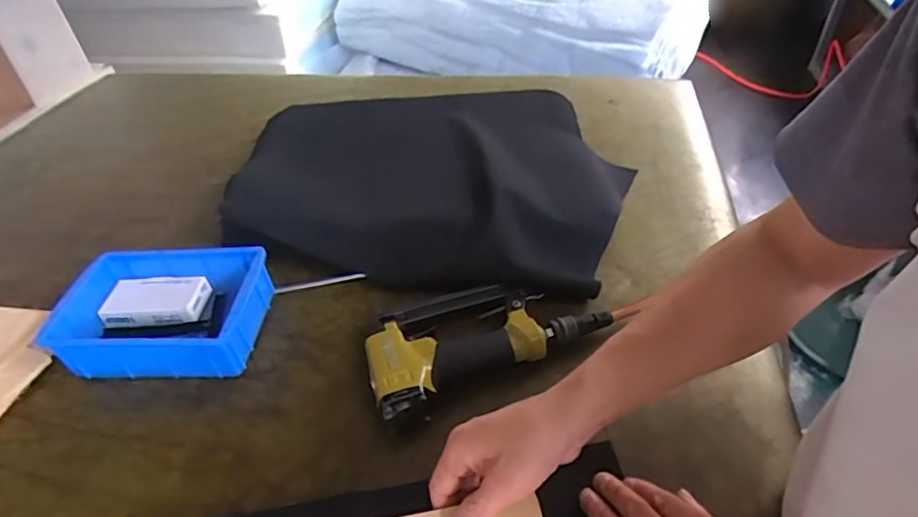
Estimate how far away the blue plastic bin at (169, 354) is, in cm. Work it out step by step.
Edges: (50, 312), (268, 312)
Real size ~ 23.1 cm
Size in the image = 268 - 50 = 218 px
Focal length ~ 570 px
Distance = focal length * real size / size in the image = 570 * 23.1 / 218 = 60.4 cm
